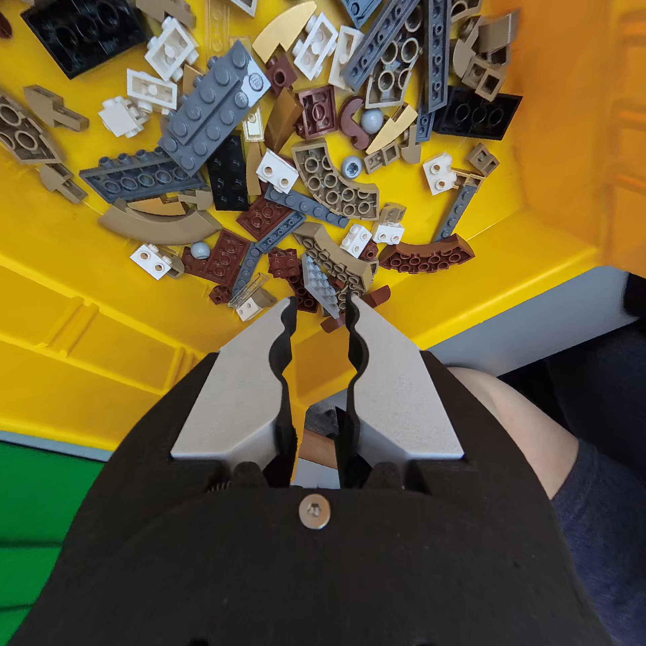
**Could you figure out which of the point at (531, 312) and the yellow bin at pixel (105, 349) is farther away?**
the point at (531, 312)

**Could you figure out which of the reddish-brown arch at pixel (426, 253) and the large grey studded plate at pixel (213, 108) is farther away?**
the reddish-brown arch

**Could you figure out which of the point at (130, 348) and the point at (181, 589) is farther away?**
the point at (130, 348)

